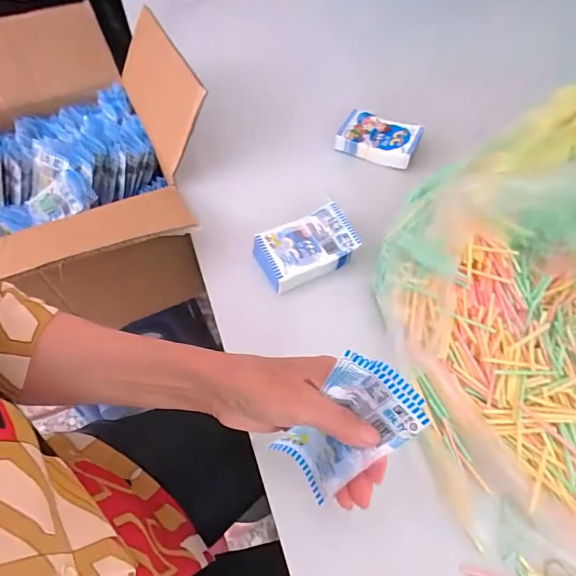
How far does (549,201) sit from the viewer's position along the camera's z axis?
41.2cm

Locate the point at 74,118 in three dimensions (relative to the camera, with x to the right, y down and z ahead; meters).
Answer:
(-0.332, -0.264, 0.653)

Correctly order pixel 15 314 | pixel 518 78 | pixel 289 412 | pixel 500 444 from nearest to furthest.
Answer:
1. pixel 289 412
2. pixel 15 314
3. pixel 500 444
4. pixel 518 78

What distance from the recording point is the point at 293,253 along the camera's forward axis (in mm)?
467

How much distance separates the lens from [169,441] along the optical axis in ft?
1.682

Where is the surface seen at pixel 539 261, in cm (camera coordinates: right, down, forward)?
(26.1, -2.7, 43.5)

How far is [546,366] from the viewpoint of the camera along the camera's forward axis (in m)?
0.388

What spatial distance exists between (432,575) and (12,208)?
0.715m

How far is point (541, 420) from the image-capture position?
0.364 m

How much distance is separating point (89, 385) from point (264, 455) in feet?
0.540

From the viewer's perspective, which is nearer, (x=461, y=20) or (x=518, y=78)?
(x=461, y=20)

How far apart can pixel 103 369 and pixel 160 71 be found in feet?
2.150

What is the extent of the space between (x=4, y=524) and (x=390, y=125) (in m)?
0.586

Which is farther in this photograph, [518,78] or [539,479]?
[518,78]

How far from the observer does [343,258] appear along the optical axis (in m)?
0.478

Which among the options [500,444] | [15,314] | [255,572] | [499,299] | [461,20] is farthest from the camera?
[461,20]

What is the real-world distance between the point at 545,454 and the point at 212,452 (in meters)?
0.349

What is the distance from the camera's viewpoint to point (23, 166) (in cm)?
63.2

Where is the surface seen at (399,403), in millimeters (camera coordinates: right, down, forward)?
(73, 76, 276)

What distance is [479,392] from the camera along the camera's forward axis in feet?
1.266

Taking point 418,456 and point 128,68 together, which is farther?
point 128,68

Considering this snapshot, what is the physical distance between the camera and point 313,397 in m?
0.279

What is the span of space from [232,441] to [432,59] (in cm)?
126.2
